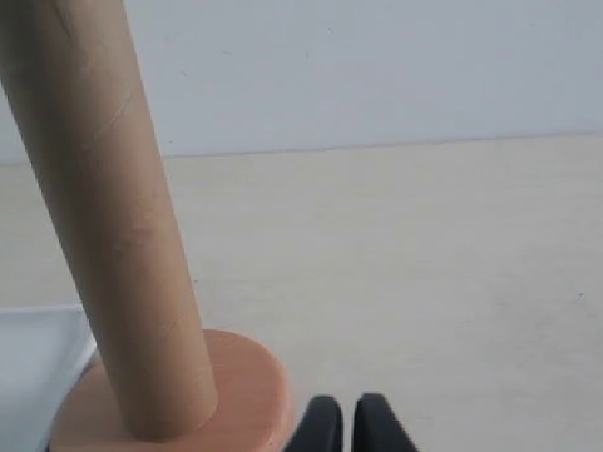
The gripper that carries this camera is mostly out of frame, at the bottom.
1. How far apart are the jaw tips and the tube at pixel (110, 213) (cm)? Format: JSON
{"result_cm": 16.3}
